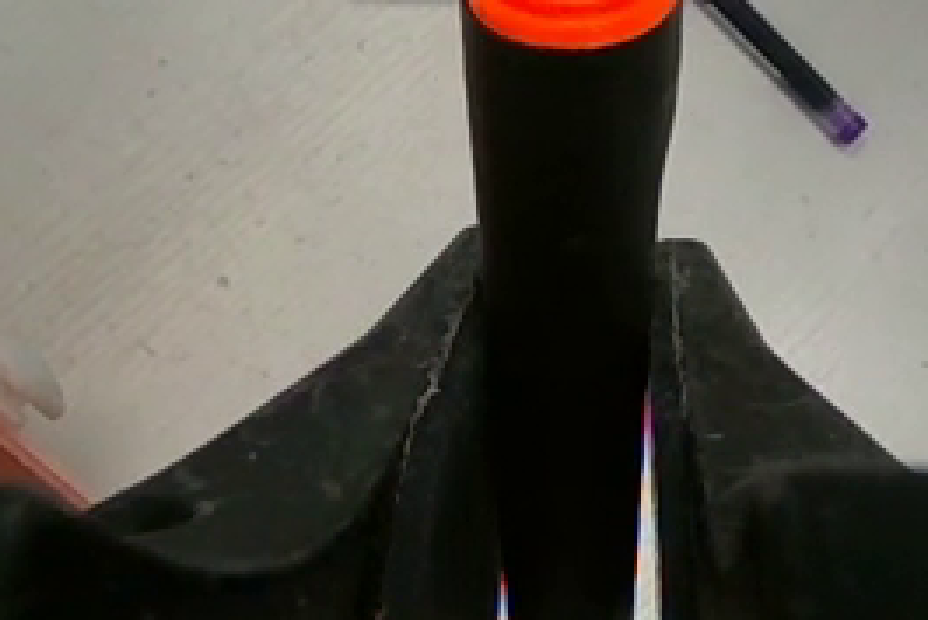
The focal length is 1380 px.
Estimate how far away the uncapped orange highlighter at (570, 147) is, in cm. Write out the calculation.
Real span ≈ 1.6 cm
Opposite edges: (471, 147), (667, 147)
Span in the image = 667 − 471 = 196 px
Distance = focal length × real span ÷ span in the image = 1380 × 1.6 ÷ 196 = 11.3 cm
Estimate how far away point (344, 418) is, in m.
0.092
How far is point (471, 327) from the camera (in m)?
0.114
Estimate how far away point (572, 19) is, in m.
0.099
